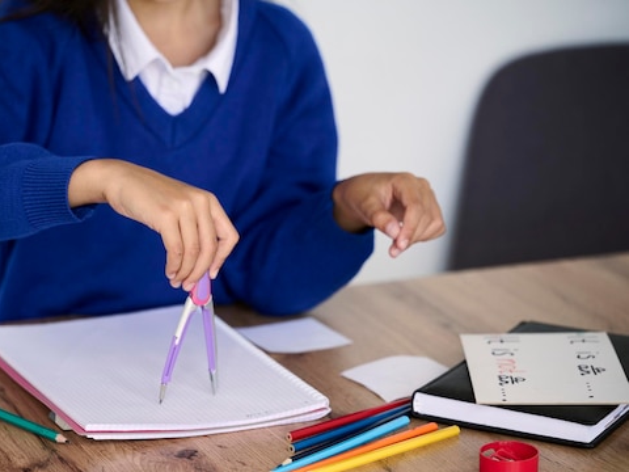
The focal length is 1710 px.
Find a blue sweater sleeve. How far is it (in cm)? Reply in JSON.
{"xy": [295, 196], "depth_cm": 185.7}
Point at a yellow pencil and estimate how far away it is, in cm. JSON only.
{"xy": [379, 454], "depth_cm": 136.4}
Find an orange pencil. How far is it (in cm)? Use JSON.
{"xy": [357, 451], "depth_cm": 136.3}
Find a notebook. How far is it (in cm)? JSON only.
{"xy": [130, 376], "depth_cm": 150.0}
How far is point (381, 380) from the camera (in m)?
1.532
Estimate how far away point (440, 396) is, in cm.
143.8
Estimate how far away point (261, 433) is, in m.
1.416
